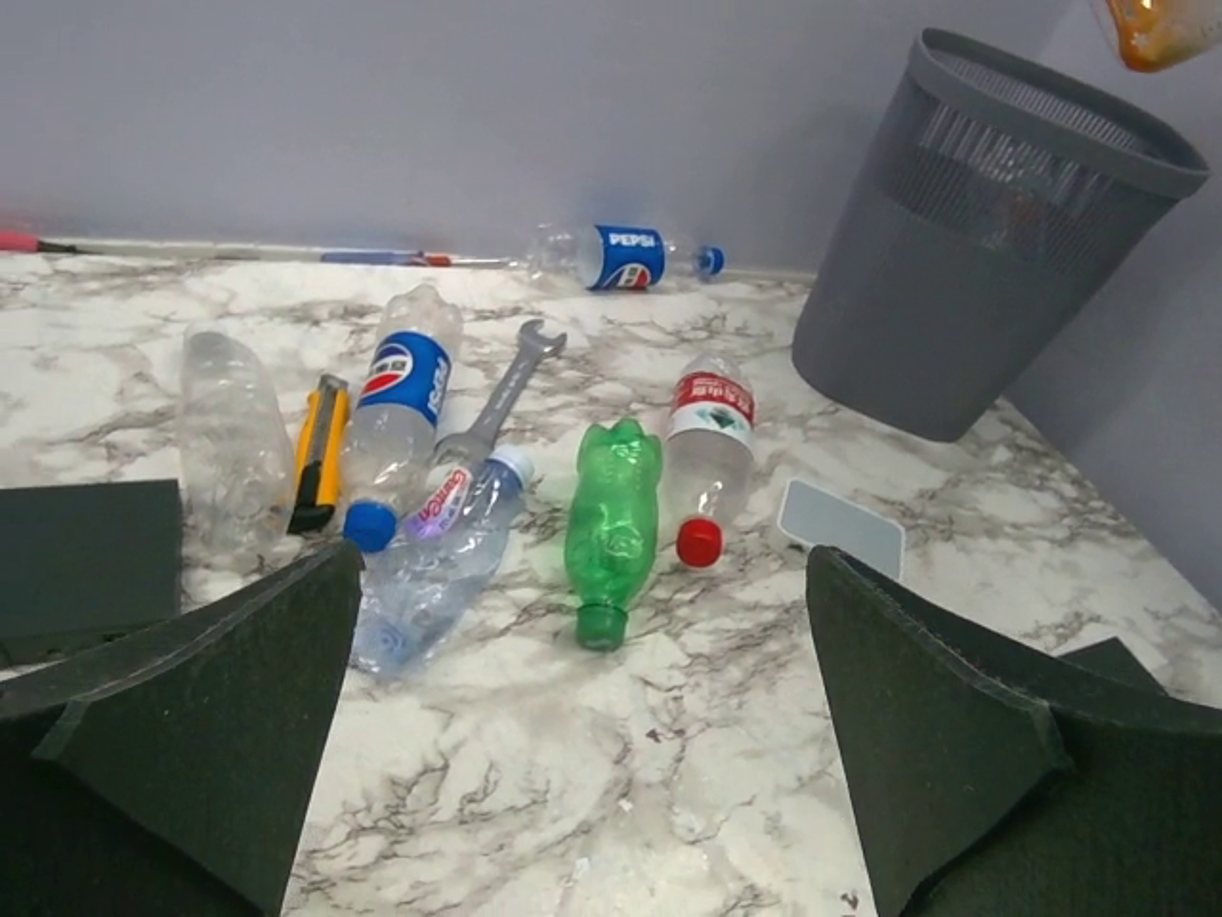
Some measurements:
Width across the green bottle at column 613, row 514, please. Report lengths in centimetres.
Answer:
5.7 centimetres.
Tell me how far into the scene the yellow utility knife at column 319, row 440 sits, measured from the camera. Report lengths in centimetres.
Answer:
50.8 centimetres.
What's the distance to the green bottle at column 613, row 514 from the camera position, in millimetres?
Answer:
483 millimetres.
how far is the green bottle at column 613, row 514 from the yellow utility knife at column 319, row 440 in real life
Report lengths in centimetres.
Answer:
20.8 centimetres.
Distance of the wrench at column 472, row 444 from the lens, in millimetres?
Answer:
560 millimetres.
